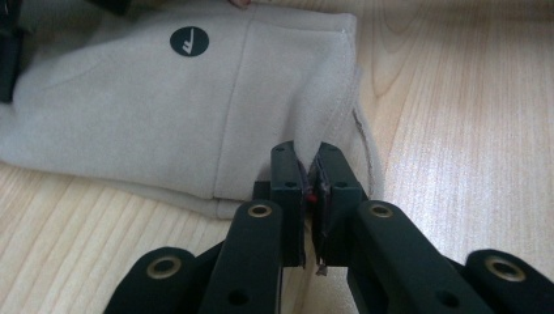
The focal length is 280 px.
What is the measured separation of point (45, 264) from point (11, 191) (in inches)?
1.66

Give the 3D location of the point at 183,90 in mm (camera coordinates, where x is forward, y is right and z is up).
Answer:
(127, -42, 30)

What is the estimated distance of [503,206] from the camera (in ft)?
0.357

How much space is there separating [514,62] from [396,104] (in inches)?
2.59

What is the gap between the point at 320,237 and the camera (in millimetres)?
82

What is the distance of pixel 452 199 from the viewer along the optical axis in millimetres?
111

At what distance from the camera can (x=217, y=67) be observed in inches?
5.20

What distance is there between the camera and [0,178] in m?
0.128

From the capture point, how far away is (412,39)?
0.499ft

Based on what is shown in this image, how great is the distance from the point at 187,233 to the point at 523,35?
193 mm

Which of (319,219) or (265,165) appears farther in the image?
(265,165)

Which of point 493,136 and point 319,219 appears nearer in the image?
point 319,219

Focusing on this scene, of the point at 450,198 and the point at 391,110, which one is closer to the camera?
the point at 450,198

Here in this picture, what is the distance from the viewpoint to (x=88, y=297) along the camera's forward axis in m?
0.104

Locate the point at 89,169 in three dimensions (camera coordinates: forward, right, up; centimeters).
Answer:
(11.0, -7.3, -0.5)

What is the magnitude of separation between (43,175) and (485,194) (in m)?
0.181

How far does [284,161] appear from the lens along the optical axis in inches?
3.63
